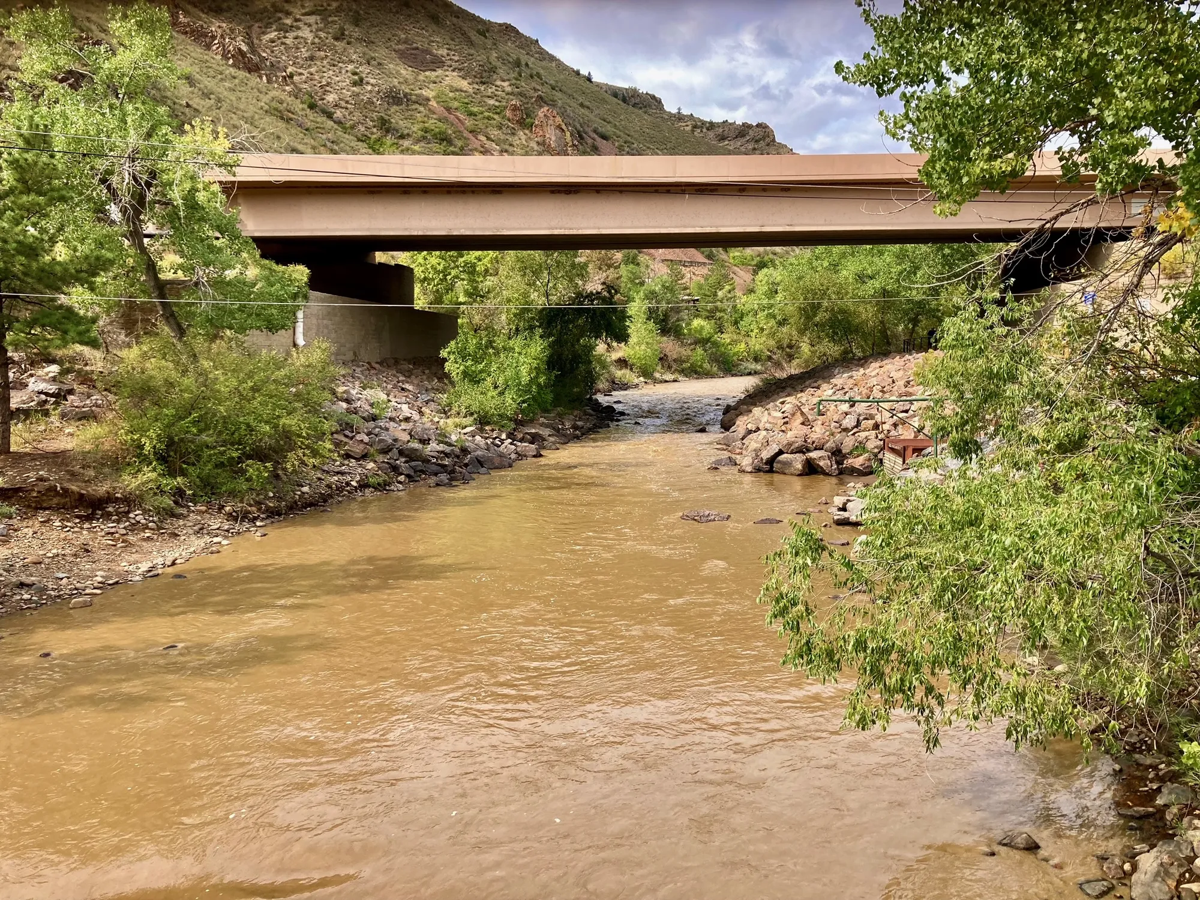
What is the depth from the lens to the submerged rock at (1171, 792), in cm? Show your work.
Opposite edges: (1158, 794), (1192, 800)
Real span parallel to the image plane ≈ 25.9 cm
Span in the image = √((1192 − 1158)² + (800 − 794)²) = 35 px
Focal length ≈ 890 px
Distance = focal length × real span ÷ span in the image = 890 × 25.9 ÷ 35 = 658.6 cm
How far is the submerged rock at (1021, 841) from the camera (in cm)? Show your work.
Opposite edges: (999, 839), (1039, 847)
Real span parallel to the image plane ≈ 30.2 cm
Span in the image = √((1039 − 999)² + (847 − 839)²) = 41 px
Distance = focal length × real span ÷ span in the image = 890 × 30.2 ÷ 41 = 655.6 cm
